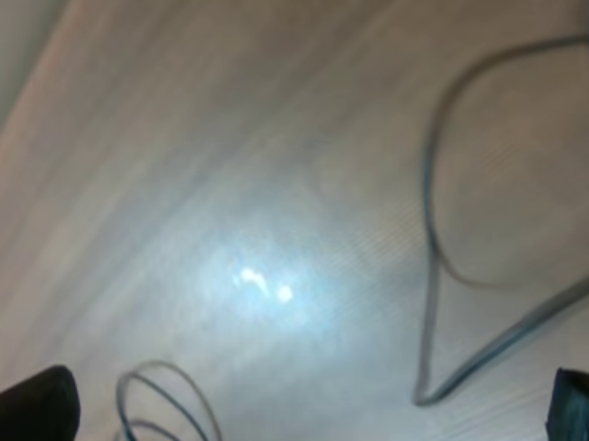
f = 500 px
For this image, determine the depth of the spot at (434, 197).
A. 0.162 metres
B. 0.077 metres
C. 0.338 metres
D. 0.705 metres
C.
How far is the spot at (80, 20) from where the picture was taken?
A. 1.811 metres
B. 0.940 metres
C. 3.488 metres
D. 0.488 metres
D.
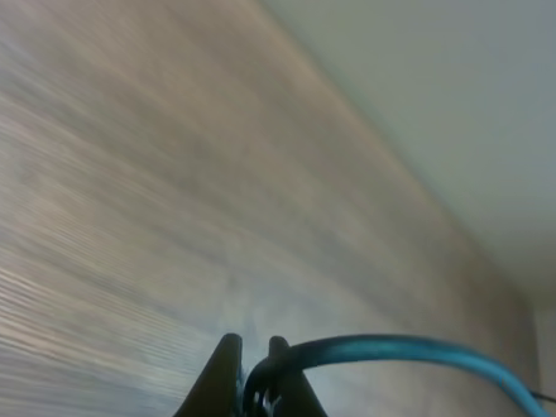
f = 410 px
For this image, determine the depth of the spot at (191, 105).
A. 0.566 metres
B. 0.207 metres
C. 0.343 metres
C.
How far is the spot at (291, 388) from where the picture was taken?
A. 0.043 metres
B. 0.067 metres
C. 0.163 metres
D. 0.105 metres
B.
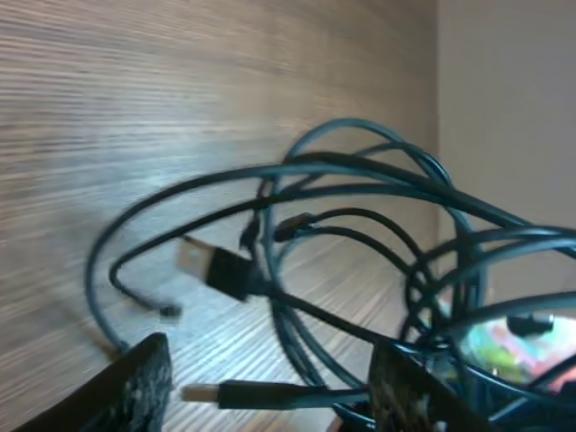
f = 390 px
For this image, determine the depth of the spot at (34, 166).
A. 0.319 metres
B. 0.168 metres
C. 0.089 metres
B.
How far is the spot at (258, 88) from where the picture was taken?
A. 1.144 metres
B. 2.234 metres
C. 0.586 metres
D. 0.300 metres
D.
